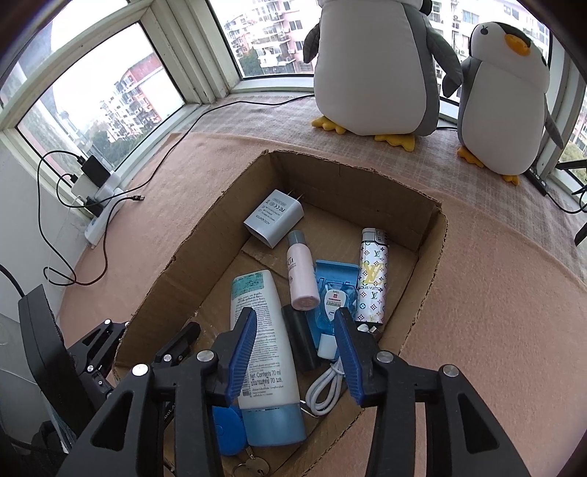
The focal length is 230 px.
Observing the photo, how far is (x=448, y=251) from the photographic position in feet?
0.588

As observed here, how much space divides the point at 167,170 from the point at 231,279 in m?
0.286

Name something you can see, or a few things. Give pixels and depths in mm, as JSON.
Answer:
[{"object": "blue cap", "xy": [273, 426], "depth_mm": 117}, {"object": "open cardboard box", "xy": [411, 206], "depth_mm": 150}, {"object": "black block", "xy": [300, 337], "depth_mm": 155}, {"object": "white charger block", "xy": [273, 219], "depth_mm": 199}, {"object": "small pink bottle", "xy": [300, 280], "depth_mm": 161}, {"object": "blue round tag", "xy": [226, 431], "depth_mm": 133}]

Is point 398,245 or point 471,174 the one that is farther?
point 471,174

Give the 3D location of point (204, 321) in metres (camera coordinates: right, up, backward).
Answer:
(-0.087, -0.065, -0.201)

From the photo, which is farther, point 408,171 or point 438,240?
point 408,171

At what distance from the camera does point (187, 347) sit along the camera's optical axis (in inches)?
6.60

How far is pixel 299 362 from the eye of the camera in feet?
0.496

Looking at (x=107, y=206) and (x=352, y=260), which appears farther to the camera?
(x=107, y=206)

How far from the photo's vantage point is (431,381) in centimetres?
6.0

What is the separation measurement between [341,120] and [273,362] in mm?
291

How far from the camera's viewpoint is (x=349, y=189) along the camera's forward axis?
18.1 centimetres

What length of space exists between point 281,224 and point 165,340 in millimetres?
161

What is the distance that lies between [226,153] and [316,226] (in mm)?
210

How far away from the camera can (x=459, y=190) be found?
205 mm

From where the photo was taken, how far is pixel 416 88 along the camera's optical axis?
0.590ft

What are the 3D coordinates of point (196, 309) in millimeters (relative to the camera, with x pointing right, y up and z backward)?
(-98, -55, -208)

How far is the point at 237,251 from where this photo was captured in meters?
0.223
